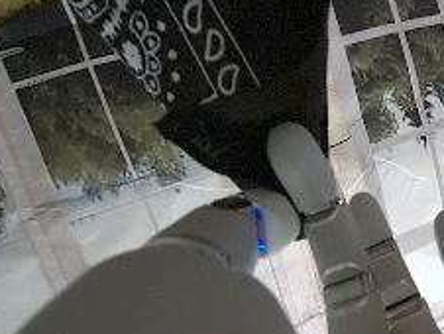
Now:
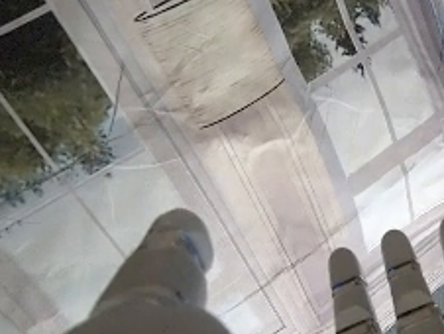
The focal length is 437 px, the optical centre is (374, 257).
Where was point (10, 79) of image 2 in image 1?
[118, 95]
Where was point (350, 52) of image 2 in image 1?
[416, 123]
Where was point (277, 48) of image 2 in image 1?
[350, 108]
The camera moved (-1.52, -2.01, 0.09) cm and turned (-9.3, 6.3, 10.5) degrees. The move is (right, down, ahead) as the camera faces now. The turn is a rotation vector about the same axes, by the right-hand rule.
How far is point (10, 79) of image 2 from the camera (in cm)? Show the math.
In image 1: (118, 95)
Lens distortion: small, but non-square pixels can throw off triangulation
Estimated depth ≈ 38.6 cm
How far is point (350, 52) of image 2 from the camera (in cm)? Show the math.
In image 1: (416, 123)
Lens distortion: small, but non-square pixels can throw off triangulation
Estimated depth ≈ 54.6 cm
